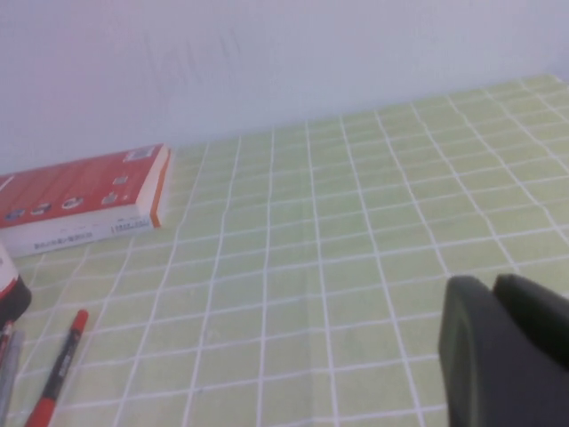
distance camera the spot at <283, 169>
Answer in metres. Format: JSON
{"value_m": 0.641}

dist the spot at <143, 314> to the spot at <279, 354>, in metres? Format: JSON
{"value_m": 0.136}

Which sits in front relative to the camera, the spot at <518, 312> or the spot at <143, 314>? Format: JSON
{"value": "spot at <518, 312>"}

